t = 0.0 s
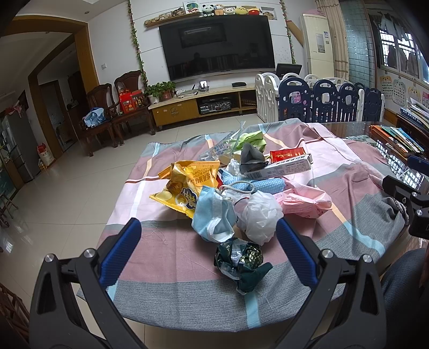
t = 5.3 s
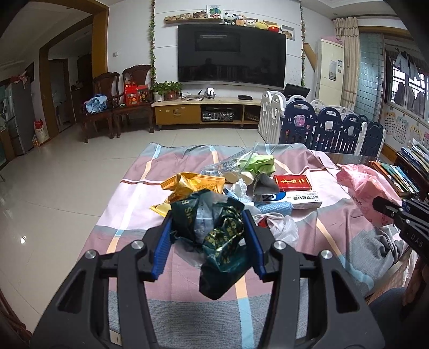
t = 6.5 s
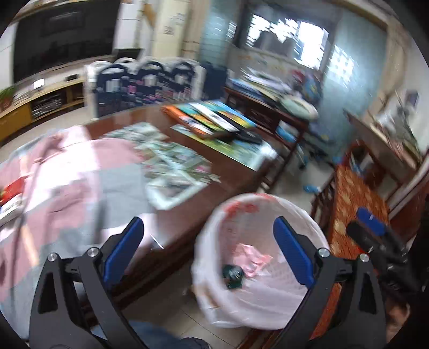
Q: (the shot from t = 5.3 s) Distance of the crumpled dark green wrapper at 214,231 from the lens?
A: Approx. 10.2 cm.
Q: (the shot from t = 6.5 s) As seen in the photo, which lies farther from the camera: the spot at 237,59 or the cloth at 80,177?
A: The spot at 237,59.
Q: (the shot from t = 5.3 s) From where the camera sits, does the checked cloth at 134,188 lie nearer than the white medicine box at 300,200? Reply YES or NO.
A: NO.
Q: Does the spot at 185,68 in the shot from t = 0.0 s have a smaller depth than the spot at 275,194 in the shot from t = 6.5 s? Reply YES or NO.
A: NO.
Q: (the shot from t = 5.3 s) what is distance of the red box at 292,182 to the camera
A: Approx. 35.4 cm.
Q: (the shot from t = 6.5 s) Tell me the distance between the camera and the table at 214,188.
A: Approx. 36.9 cm.
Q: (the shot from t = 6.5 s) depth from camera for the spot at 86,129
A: Approx. 42.8 cm.
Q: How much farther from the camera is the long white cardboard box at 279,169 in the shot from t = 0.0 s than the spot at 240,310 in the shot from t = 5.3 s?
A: 11.6 cm.
